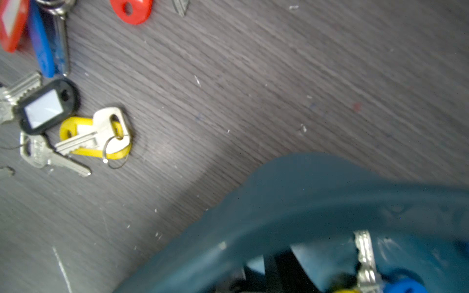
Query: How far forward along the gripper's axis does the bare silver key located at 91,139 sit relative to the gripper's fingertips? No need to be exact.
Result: approx. 1 inch
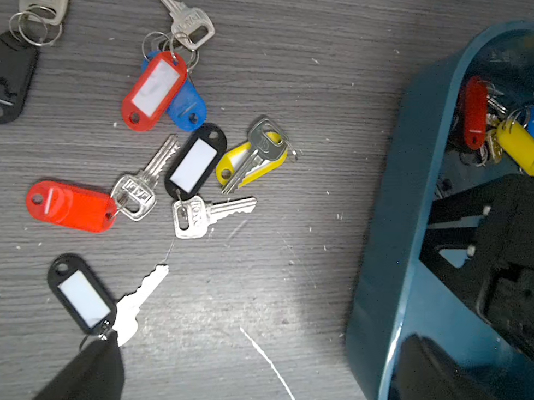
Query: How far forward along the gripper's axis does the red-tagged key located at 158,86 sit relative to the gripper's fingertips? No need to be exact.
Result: approx. 6 inches
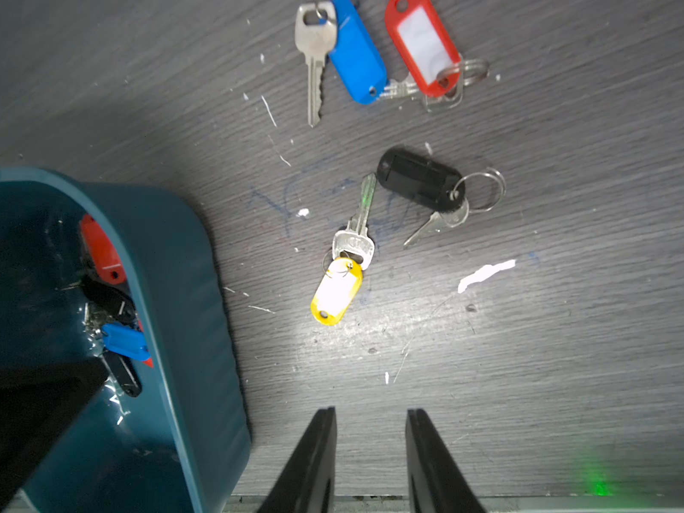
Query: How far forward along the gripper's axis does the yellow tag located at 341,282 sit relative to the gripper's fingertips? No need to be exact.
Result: approx. 4 inches
